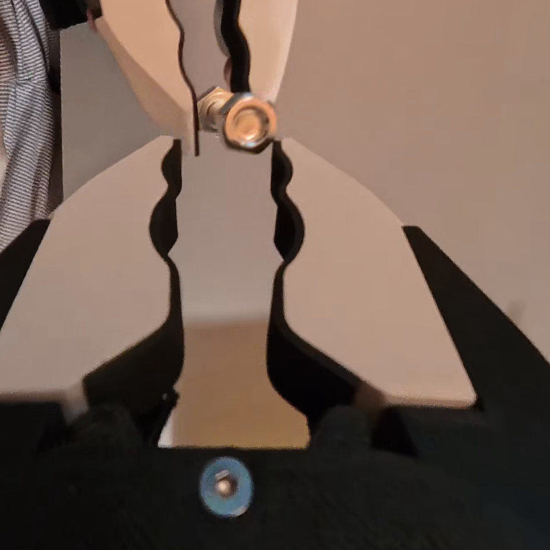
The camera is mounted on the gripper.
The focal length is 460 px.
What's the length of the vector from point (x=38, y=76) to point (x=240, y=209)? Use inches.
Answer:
Roughly 8.0in
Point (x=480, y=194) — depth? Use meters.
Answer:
Roughly 0.377m
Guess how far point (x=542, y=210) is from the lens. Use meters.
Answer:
Roughly 0.398m
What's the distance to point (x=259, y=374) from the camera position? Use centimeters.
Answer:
Roughly 38.8cm
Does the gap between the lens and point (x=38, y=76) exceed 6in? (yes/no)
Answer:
Yes
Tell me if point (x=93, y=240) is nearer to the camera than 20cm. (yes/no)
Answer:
Yes
